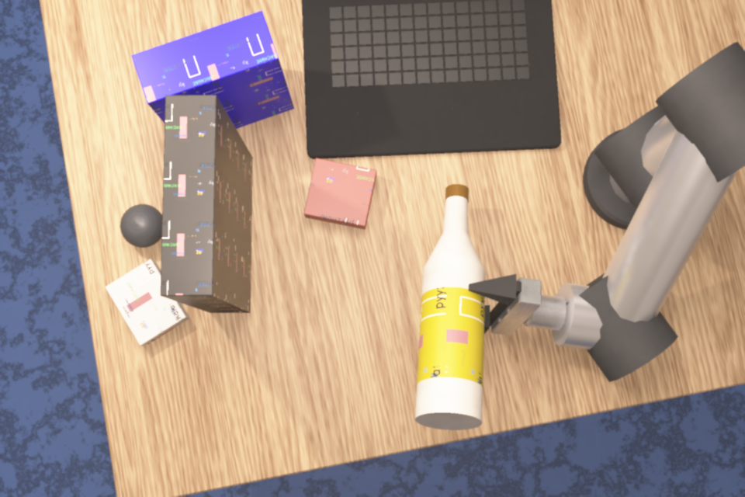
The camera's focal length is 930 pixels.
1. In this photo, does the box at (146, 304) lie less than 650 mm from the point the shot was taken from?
No.
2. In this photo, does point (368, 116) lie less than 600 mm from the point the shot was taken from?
No.
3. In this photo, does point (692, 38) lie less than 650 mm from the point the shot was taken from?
No.
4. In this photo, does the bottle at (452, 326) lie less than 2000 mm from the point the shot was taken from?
Yes.
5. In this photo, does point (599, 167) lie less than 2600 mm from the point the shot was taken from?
Yes.
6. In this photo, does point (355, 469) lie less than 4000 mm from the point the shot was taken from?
Yes.
